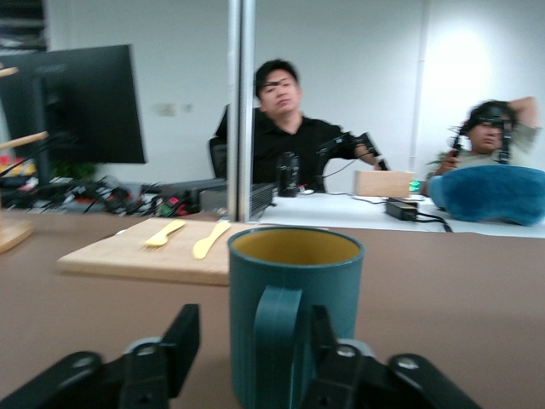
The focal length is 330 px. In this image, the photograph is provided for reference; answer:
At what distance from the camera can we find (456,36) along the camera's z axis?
257.6 cm

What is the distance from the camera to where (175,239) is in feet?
1.53

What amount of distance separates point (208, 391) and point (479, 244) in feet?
1.71

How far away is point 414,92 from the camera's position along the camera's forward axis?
8.765 ft

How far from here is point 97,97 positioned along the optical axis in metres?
0.95

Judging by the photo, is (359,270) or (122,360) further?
(359,270)

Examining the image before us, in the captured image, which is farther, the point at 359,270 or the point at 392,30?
the point at 392,30

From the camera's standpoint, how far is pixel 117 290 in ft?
1.12

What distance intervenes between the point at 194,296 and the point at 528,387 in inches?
10.86

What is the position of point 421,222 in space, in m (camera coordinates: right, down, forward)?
(0.348, 0.035, 0.785)

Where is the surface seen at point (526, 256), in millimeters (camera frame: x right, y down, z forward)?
(386, 74, 502)

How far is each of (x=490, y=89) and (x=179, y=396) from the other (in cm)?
319.0

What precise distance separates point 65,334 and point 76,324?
0.01 meters

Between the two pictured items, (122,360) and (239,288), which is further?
(239,288)

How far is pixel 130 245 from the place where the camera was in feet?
1.43

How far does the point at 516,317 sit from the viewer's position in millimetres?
309

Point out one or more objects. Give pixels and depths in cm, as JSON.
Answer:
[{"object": "cup", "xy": [295, 290], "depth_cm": 16.2}]

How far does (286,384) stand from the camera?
0.15 m
